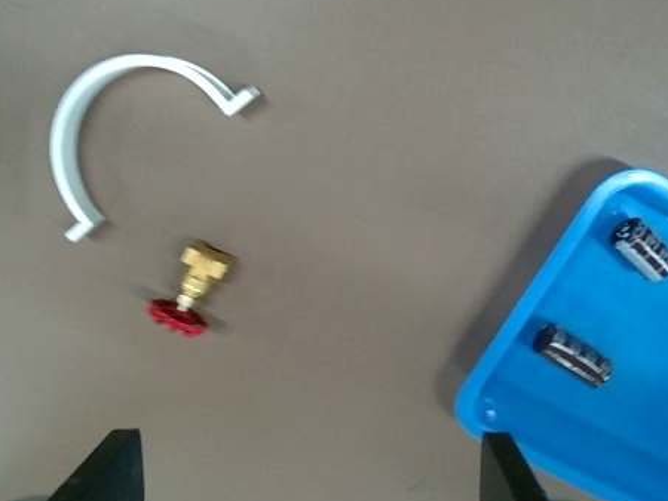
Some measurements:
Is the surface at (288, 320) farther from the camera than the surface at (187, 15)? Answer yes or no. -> yes
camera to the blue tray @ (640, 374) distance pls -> 50.2 cm
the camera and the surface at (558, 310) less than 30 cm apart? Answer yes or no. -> no
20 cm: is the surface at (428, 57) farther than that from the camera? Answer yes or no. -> yes
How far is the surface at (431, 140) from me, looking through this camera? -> 45.9 cm
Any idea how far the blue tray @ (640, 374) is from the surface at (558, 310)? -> 9.8 cm
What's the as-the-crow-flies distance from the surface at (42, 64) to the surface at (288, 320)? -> 29.3 cm
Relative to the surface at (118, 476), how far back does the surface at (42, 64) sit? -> 32.7 cm
